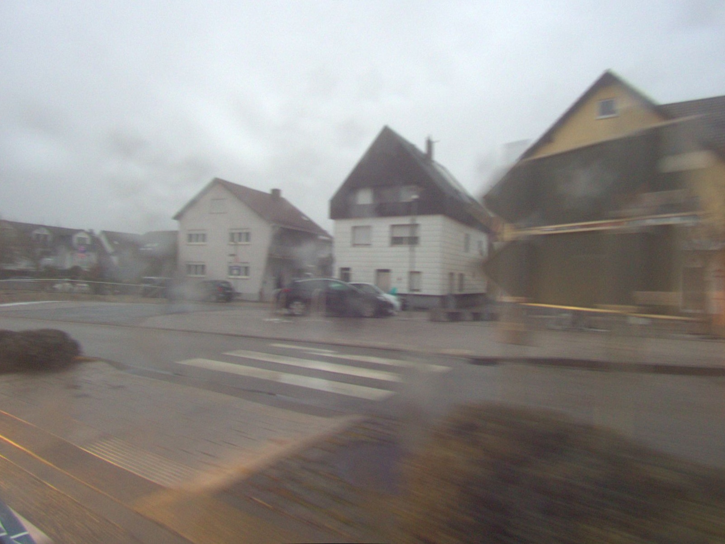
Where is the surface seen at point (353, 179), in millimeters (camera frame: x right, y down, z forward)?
(-684, -6674, 33499)

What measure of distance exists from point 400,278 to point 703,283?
29705mm

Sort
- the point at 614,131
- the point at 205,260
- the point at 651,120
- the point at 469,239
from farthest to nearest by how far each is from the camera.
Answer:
1. the point at 205,260
2. the point at 469,239
3. the point at 614,131
4. the point at 651,120

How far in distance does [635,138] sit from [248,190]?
41.6 m

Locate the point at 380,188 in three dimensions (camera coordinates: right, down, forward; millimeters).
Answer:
(1292, -5859, 32710)

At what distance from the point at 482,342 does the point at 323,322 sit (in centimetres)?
546

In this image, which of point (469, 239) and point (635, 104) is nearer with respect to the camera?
point (635, 104)

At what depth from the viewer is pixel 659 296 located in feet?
7.48

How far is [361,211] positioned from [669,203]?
31.2 meters

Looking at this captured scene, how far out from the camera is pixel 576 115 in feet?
8.59

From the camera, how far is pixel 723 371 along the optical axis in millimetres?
7551

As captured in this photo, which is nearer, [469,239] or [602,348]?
[602,348]

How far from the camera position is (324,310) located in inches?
567

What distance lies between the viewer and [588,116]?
260cm

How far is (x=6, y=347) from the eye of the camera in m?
7.22

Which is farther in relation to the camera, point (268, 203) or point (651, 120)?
point (268, 203)

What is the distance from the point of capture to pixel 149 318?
14540 millimetres

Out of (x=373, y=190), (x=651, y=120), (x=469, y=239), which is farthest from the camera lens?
(x=469, y=239)

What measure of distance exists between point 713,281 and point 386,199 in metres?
30.8

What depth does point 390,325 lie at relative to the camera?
13224 millimetres

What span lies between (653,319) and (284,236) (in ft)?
127

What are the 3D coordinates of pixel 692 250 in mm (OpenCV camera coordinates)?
(1531, -99, 2183)

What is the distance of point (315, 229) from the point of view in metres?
43.8
